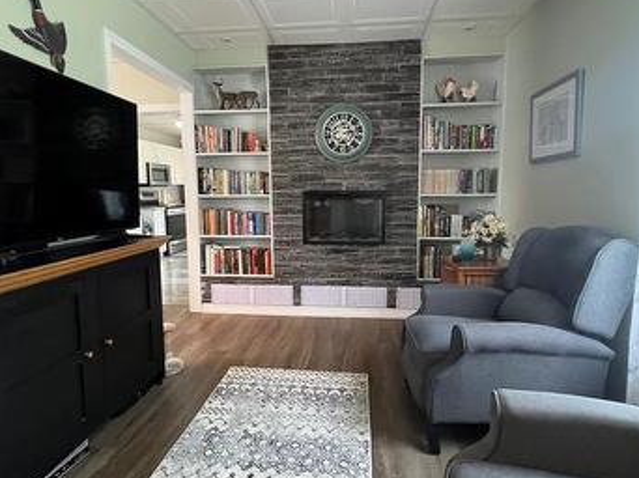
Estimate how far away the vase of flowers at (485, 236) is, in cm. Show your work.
Opposite edges: (488, 212), (488, 260)
Physical size ≈ 35.8 cm
Size in pixels = 260 − 212 = 48 px
Focal length ≈ 390 px
Distance = focal length × physical size ÷ size in pixels = 390 × 35.8 ÷ 48 = 290.9 cm
